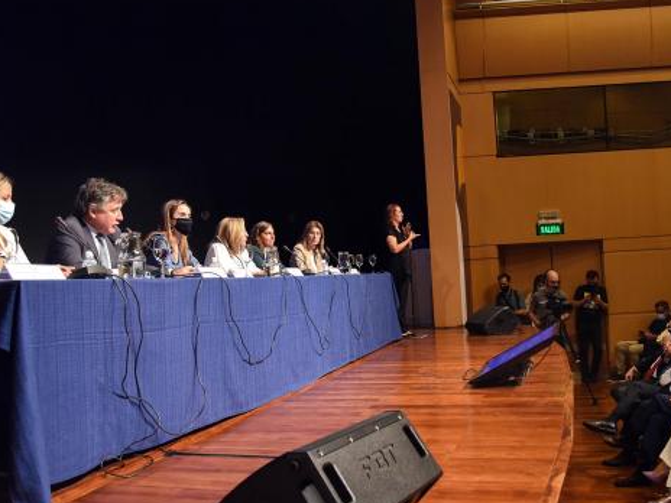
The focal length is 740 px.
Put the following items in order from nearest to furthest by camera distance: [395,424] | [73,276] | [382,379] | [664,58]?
[395,424]
[73,276]
[382,379]
[664,58]

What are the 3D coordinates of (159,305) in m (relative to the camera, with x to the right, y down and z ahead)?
(-0.68, 0.21, 2.88)

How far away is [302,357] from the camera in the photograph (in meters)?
4.22

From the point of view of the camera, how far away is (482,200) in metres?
9.28

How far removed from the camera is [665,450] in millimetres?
3842

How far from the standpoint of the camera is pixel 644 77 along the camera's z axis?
908 cm

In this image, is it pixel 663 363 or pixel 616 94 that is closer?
pixel 663 363

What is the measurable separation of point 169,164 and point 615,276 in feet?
18.0

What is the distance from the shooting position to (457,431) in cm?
278

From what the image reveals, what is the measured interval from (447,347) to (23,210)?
3.90 metres

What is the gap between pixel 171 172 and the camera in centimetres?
775

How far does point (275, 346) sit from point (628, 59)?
7120 millimetres

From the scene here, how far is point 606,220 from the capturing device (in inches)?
358

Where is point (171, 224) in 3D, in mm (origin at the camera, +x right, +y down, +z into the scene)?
(-911, -150, 4132)

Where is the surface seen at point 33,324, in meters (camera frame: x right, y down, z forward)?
(-0.89, 0.22, 2.23)

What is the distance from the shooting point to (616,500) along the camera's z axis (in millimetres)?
3940

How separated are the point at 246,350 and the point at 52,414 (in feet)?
4.35

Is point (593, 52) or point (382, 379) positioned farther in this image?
point (593, 52)

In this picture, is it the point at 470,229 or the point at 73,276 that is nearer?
the point at 73,276

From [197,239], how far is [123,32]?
2.36 meters

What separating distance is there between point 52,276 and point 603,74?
8210 millimetres

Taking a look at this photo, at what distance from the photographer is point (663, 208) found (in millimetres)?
9050

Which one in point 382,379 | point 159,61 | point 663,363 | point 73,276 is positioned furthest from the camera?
point 159,61
